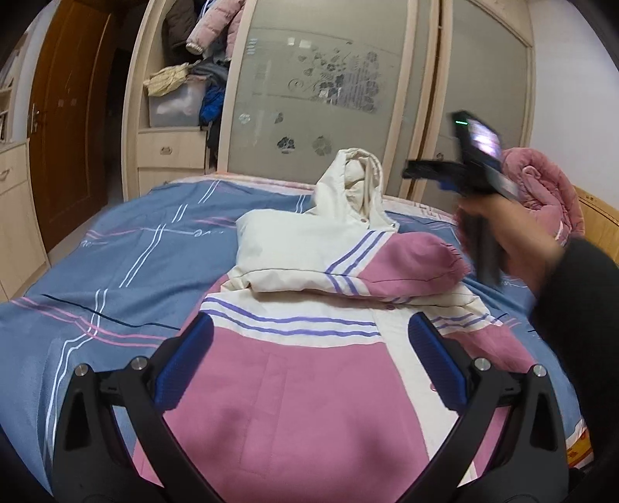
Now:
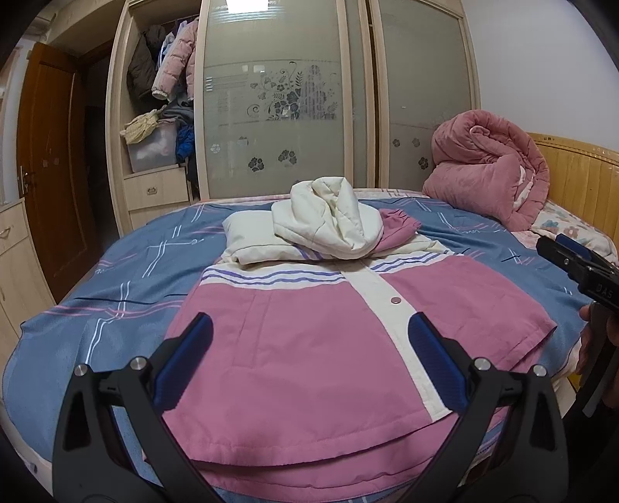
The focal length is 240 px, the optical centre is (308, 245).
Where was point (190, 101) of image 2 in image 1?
[227, 62]
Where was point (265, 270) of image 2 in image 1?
[284, 309]
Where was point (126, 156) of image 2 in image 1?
[145, 108]
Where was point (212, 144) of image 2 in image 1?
[242, 113]
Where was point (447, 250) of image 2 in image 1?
[487, 314]
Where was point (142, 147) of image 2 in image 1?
[165, 101]
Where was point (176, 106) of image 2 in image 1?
[210, 64]
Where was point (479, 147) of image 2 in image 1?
[528, 190]
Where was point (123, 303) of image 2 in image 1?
[97, 316]
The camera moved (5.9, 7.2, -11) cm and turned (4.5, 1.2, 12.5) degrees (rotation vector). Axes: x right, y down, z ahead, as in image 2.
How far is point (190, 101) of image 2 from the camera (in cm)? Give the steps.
Match in image 1: (227, 62)
Lens distortion: too large to triangulate
Depth by eye ~ 102.2 cm
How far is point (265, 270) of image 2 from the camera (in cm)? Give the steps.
Match in image 1: (284, 309)
Lens distortion: small
With the camera's turn undone = (284, 309) rotated by (-4.5, -1.2, -12.5) degrees = (295, 334)
Disparity in y = 334 - 270 = 64 px
Pixels from centre = 334 - 245 = 89 px
Depth = (focal length * move down - pixels from centre * move ahead) / disparity = (240 * 7.2 - 89 * (-11)) / 64 = (1728 - (-979)) / 64 = 2707 / 64 = 42.3 cm
